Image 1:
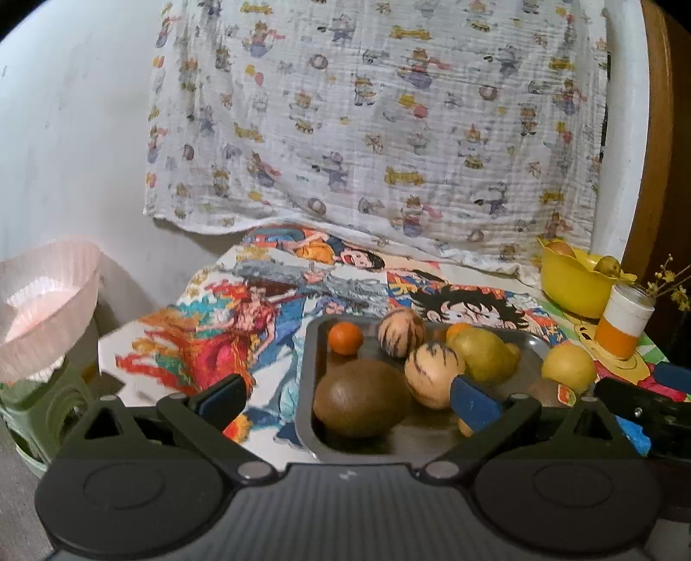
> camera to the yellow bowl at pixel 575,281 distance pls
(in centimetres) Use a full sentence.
The yellow bowl at pixel 575,281 sits 43.7 cm from the camera.
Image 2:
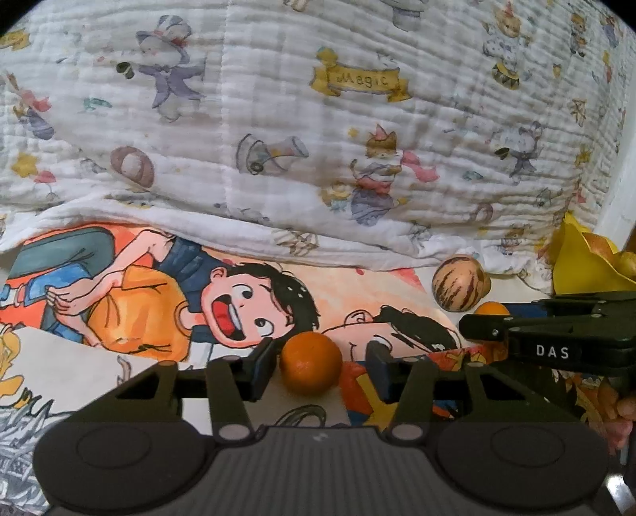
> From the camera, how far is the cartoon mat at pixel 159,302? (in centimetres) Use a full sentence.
Looking through the camera, the cartoon mat at pixel 159,302 is about 16.6 cm away.
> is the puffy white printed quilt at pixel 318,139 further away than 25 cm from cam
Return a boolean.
False
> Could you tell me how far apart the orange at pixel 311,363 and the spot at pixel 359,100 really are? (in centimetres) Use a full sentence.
The distance of the orange at pixel 311,363 from the spot at pixel 359,100 is about 16.4 cm.
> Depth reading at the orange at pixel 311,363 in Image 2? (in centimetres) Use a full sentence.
The range from the camera to the orange at pixel 311,363 in Image 2 is 14.3 cm.
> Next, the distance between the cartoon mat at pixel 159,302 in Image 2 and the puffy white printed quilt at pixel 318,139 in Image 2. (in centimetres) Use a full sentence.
The cartoon mat at pixel 159,302 in Image 2 and the puffy white printed quilt at pixel 318,139 in Image 2 are 14.6 cm apart.
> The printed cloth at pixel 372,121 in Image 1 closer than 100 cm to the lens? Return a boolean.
True
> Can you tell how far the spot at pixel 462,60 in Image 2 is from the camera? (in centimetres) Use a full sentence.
The z-distance from the camera to the spot at pixel 462,60 in Image 2 is 15.9 cm.
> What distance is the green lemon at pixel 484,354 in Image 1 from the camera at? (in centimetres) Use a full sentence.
The green lemon at pixel 484,354 in Image 1 lies at roughly 26.4 cm from the camera.
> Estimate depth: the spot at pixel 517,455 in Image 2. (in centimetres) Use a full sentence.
In camera coordinates, the spot at pixel 517,455 in Image 2 has a depth of 4.2 cm.
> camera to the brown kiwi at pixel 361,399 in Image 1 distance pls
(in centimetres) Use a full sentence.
Looking through the camera, the brown kiwi at pixel 361,399 in Image 1 is about 19.7 cm away.
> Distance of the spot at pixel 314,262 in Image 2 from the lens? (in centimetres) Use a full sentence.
The distance from the camera to the spot at pixel 314,262 in Image 2 comes out to 23.1 cm.
